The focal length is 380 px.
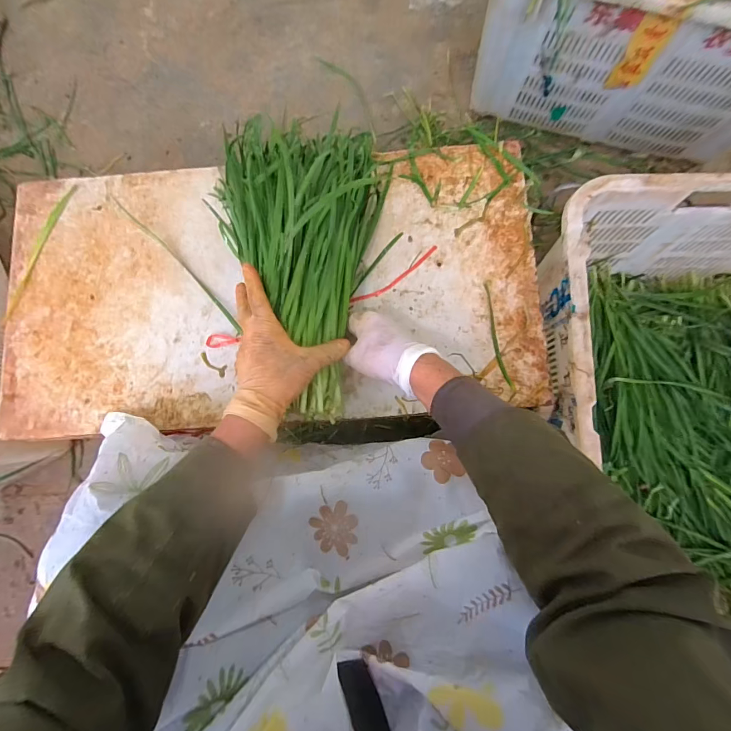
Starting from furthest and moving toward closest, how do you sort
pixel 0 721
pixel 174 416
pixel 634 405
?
pixel 634 405 > pixel 174 416 > pixel 0 721

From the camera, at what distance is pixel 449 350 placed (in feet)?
1.738

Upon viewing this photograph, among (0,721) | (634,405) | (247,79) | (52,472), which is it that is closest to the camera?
(0,721)

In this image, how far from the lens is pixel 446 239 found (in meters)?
0.553

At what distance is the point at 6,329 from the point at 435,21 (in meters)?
1.090

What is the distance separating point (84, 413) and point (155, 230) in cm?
28.1

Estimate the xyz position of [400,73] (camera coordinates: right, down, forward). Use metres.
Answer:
(0.087, -0.703, 0.932)

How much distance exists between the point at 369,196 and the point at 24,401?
567 millimetres

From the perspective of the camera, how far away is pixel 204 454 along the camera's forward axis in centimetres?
36.3

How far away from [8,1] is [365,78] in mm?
928

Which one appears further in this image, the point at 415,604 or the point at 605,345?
the point at 605,345

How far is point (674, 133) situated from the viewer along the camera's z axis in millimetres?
783

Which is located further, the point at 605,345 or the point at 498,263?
the point at 605,345

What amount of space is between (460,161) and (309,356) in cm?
38.0

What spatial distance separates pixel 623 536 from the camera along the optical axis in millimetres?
264

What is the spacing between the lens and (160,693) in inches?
11.85

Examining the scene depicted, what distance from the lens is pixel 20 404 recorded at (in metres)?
0.543

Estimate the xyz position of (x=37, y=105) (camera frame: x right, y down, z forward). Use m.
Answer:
(-0.789, -0.625, 0.938)

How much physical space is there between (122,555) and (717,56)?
1061 millimetres

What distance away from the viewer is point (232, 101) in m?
0.943

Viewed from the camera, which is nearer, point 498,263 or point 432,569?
point 432,569

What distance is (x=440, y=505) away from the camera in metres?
0.423

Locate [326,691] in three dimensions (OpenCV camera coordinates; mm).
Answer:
(-35, 298, 350)
